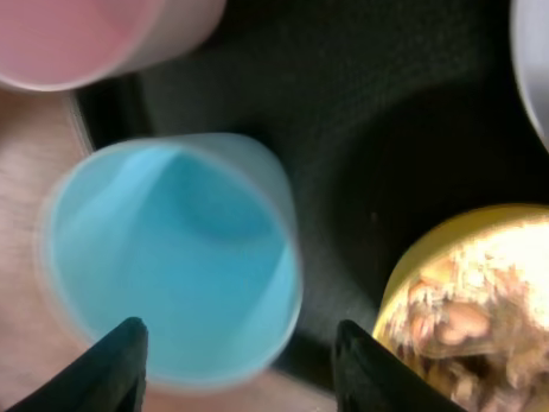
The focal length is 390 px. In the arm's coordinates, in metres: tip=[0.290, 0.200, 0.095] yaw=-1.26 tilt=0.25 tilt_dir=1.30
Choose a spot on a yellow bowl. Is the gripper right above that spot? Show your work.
Yellow bowl: pixel (490, 220)
Going straight down, the gripper lands at: (280, 213)
Gap right in the image ≈ 0.078 m
Gap up in the image ≈ 0.014 m
Image right, in the arm's axes = (cos(yaw), sin(yaw)) = (cos(-1.26), sin(-1.26)) = (0.306, -0.952)
Image up, in the arm's axes = (-sin(yaw), cos(yaw)) = (0.952, 0.306)
Move = gap right × image right + gap up × image up = 0.078 × (0.306, -0.952) + 0.014 × (0.952, 0.306) = (0.037, -0.070) m
Goal = tip + move = (0.290, 0.200) + (0.037, -0.070) = (0.327, 0.130) m
Length of the move = √(0.037² + (-0.070)²) = 0.079 m
Lined up (within 0.02 m)? 0.079 ≥ 0.02, so no
